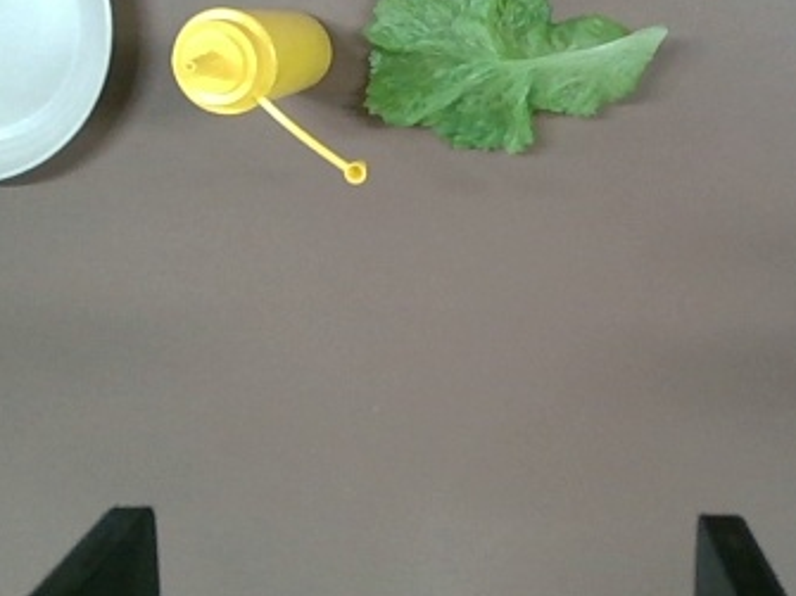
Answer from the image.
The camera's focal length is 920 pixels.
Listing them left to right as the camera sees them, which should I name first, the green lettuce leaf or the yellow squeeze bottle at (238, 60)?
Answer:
The yellow squeeze bottle.
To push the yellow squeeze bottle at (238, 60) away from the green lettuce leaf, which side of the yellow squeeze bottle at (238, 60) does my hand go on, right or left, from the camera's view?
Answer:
Right.
